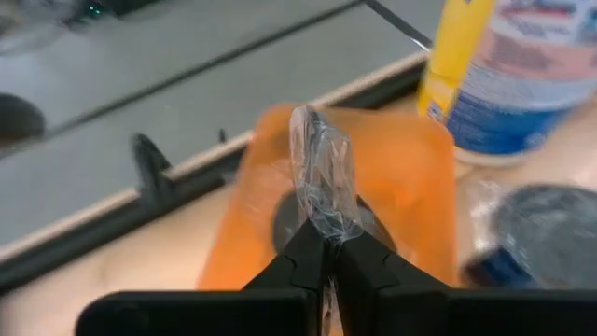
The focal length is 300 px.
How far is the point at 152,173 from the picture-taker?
0.810 ft

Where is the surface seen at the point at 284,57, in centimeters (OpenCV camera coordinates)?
(-9.4, -65.1, 172.9)

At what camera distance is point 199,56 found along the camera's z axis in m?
1.84

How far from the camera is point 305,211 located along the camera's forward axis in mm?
96

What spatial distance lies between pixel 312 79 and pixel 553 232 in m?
1.50

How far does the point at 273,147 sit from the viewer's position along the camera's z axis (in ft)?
0.73

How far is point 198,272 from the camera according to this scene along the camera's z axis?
229 millimetres

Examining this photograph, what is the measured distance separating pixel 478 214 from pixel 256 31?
1.96 meters

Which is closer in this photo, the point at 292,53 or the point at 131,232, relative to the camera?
the point at 131,232

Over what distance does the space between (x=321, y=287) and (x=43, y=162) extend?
77.99 inches

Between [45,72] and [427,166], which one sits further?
[45,72]

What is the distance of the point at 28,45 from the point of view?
2182mm

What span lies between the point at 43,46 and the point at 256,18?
61.90 inches

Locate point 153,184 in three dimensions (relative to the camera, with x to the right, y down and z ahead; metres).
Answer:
(-0.118, 0.011, 0.241)

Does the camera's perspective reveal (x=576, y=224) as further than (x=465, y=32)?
Yes

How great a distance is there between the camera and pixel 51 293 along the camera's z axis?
0.23m

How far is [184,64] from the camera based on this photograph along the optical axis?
1.81 metres
